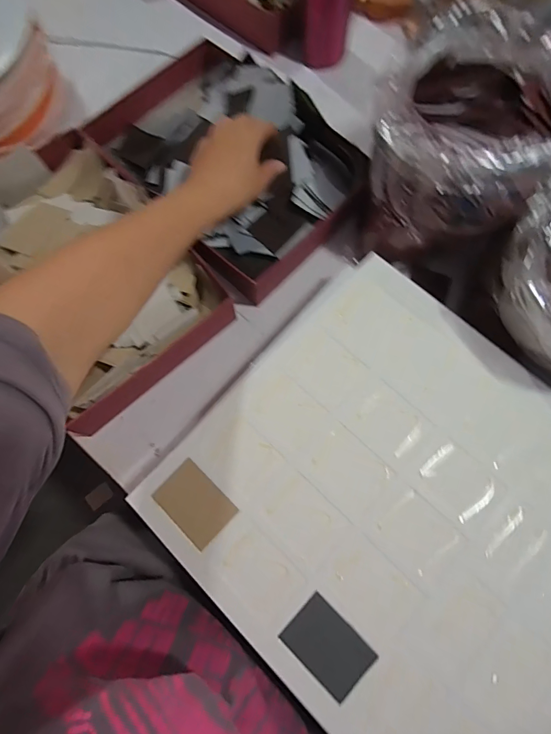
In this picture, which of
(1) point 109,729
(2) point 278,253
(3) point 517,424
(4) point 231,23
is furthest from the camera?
(4) point 231,23

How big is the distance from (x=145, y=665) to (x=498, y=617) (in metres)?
0.284

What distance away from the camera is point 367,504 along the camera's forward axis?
1.164 ft

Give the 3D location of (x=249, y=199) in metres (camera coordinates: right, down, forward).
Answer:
(-0.026, -0.168, 0.396)

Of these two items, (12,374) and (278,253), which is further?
(278,253)

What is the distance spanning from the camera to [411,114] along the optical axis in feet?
1.146

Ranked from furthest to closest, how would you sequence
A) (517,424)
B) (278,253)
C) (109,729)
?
(278,253) > (517,424) > (109,729)

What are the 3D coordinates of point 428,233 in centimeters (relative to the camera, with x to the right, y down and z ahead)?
(15.8, -13.8, 40.9)

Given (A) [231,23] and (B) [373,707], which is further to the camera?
(A) [231,23]

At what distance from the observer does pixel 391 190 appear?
391mm

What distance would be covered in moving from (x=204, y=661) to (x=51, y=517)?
879 mm

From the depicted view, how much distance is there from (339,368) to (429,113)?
10.37 inches

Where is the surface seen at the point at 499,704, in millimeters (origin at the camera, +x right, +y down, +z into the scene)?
(174, 261, 306)

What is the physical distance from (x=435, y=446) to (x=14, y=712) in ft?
1.124

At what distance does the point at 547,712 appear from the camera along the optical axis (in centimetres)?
30.6

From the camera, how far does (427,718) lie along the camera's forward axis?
0.306 meters

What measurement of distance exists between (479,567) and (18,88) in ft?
2.303

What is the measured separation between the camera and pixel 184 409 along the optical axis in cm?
42.4

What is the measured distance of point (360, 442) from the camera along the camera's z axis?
0.371 metres

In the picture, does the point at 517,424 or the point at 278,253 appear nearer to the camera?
the point at 517,424

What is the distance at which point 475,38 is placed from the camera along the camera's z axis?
401mm

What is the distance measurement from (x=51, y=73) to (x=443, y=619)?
0.742 metres

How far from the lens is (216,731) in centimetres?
24.1
